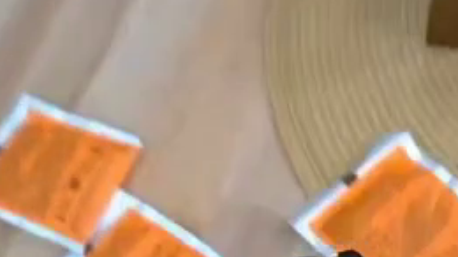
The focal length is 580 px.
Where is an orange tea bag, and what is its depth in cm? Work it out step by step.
Position in the image: (43, 178)
Opposite edges: (21, 228), (71, 115)
Span in the image = √((71 - 21)² + (228 - 115)²) = 124 px
Physical span ≈ 6.3 cm
Depth = focal length · physical span / span in the image = 580 · 6.3 / 124 = 29.5 cm
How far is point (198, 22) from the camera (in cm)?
31.2
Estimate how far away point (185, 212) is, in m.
0.273
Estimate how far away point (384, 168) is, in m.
0.259
